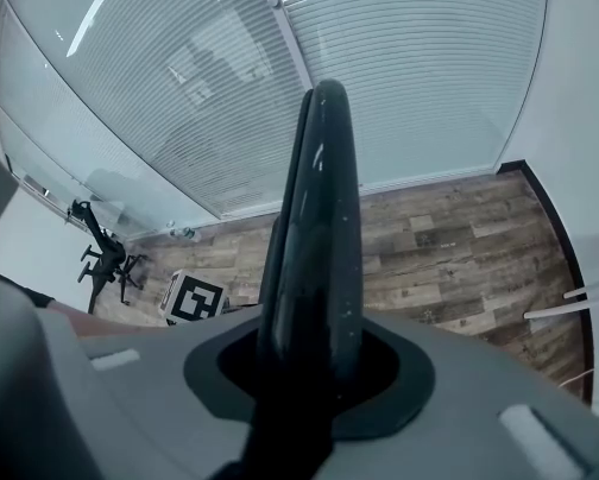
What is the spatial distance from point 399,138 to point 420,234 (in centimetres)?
62.6

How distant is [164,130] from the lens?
2.576 ft

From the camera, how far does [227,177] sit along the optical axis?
1.17 meters

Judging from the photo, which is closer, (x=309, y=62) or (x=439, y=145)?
(x=309, y=62)

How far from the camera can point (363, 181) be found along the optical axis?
1.14 meters

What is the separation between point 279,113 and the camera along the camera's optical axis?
72.0 cm

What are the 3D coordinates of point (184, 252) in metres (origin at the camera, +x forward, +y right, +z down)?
(1.935, -1.331, 0.171)

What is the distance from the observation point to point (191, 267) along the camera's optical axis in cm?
176.2

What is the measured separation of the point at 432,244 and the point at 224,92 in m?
1.42

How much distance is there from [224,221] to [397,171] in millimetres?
1601

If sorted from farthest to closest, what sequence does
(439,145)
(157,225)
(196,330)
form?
(157,225) > (439,145) > (196,330)

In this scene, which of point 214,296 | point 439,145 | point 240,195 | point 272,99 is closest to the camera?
point 214,296

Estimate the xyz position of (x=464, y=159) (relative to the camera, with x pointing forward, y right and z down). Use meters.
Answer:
(0.839, 1.106, -0.512)

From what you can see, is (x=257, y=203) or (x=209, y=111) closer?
(x=209, y=111)

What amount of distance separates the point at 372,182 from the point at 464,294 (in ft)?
3.06

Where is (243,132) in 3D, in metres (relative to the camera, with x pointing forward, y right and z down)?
(0.827, -0.310, -0.557)

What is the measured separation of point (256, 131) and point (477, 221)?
1492 mm

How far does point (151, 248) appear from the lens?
2473mm

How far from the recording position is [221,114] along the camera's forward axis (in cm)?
72.5

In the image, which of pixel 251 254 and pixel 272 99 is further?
pixel 251 254

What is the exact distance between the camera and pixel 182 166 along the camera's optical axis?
106.4cm

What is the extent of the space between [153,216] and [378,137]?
2.33 m

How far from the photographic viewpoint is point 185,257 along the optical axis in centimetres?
188.8
